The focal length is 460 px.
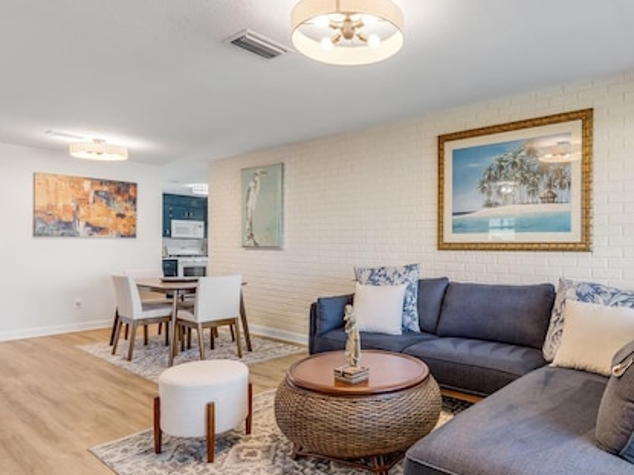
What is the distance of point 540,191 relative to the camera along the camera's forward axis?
3334 mm

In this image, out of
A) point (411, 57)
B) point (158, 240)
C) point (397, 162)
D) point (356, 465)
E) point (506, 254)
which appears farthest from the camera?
point (158, 240)

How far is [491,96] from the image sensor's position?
3.56 meters

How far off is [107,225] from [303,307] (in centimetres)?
324

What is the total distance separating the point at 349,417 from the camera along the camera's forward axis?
2.13 metres

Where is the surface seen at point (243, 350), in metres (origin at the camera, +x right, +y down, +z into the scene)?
(-0.76, 1.22, 5.03)

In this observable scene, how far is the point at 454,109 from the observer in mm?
3897

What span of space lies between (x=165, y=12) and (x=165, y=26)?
0.54 feet

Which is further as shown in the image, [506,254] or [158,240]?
[158,240]

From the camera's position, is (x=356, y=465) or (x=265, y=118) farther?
(x=265, y=118)

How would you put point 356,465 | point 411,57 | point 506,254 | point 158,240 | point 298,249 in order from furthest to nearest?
point 158,240 > point 298,249 > point 506,254 > point 411,57 > point 356,465

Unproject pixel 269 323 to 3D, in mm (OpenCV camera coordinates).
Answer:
(-556, 1063, 5755)

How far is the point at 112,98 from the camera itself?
396 centimetres

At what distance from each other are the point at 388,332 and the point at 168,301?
9.38 feet

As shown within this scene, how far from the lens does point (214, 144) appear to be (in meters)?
5.64

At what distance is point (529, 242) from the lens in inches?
133

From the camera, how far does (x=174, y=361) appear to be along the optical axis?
15.1ft

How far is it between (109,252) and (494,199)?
17.6 feet

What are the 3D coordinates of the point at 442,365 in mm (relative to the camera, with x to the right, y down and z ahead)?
(838, 853, 2928)

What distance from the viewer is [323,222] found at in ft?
16.7

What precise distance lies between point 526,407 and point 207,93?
125 inches

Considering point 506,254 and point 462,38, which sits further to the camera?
point 506,254

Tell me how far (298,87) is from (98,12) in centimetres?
141
